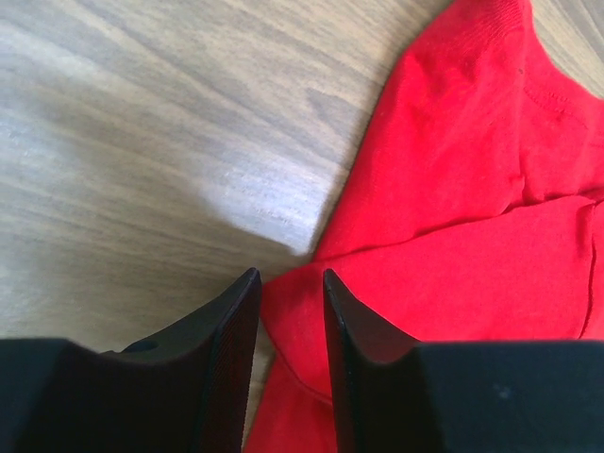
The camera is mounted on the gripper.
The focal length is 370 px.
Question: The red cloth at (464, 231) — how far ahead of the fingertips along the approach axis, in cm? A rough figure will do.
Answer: around 4 centimetres

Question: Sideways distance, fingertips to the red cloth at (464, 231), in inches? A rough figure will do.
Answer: right: 3 inches

